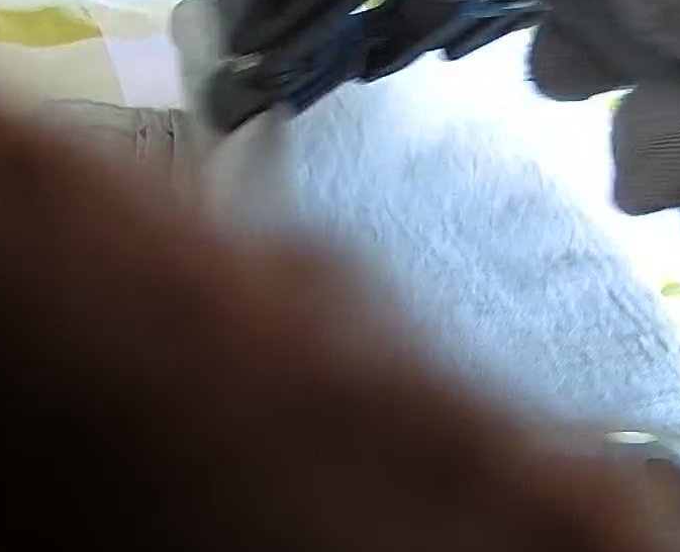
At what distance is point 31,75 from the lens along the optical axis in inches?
11.62

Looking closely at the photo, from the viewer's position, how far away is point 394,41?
0.633ft

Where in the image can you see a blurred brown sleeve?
(52, 371)

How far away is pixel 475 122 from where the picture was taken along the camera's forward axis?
1.021 ft

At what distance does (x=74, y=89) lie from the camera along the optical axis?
29.5cm
